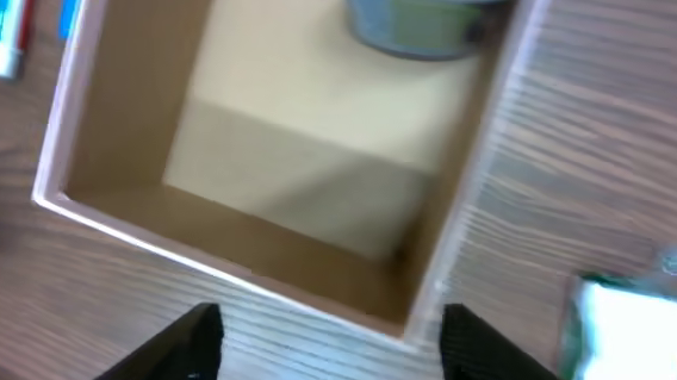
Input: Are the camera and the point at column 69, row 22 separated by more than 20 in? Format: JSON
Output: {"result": false}
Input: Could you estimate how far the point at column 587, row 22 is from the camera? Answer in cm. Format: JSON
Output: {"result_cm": 23.2}
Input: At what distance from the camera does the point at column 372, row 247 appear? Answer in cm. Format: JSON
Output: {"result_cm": 25.9}
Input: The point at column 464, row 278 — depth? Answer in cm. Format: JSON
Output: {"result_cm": 25.4}
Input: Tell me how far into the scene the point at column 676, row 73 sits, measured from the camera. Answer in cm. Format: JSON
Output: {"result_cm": 22.8}
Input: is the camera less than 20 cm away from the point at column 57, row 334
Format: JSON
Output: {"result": false}
